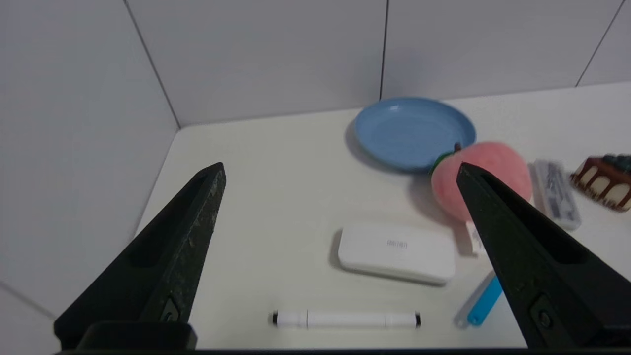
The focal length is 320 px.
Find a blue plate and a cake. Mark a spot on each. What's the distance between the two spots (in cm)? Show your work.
Blue plate: pixel (410, 128), depth: about 55.8 cm
Cake: pixel (601, 178), depth: about 41.0 cm
Offset in the image plane: about 22.3 cm
Depth offset = 55.8 - 41.0 = 14.8 cm
Distance = sqrt(offset in the image plane^2 + depth offset^2) = sqrt(22.3^2 + 14.8^2) = 26.8 cm
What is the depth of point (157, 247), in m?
0.080
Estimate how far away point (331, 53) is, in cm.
55.5
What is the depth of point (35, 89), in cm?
29.8
